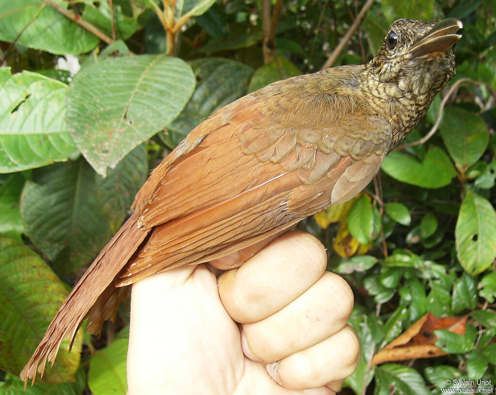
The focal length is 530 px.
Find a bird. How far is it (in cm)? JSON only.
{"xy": [264, 169], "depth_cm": 22.5}
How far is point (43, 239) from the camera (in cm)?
28.9
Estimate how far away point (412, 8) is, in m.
0.287
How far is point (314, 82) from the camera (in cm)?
25.1
